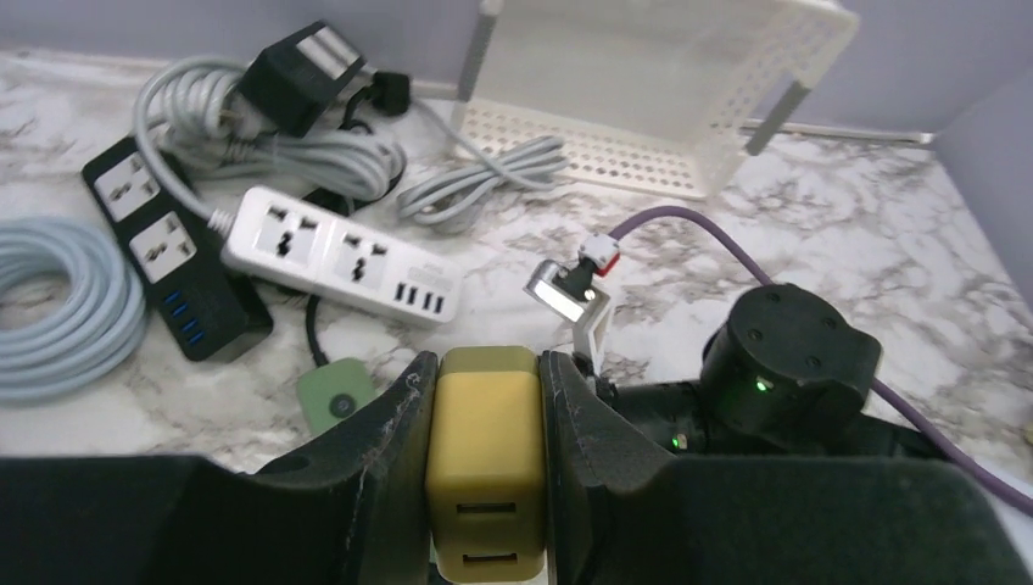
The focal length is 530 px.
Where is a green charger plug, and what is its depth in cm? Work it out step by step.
Pixel: (335, 386)
Edges: (303, 409), (368, 376)
Size in the image = √((368 - 303)² + (409 - 376)²) = 73 px
Real size ≈ 4.5 cm
Depth = focal length × real size / size in the image = 530 × 4.5 / 73 = 32.7 cm
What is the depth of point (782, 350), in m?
0.240
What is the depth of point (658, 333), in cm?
48.1
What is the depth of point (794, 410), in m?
0.246
